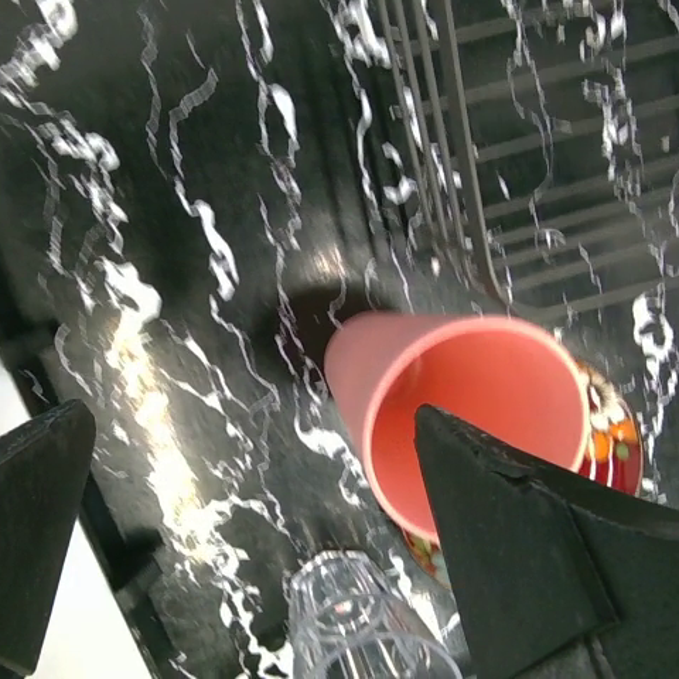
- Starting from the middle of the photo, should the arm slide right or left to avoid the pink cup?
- Left.
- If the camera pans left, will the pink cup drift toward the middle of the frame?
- No.
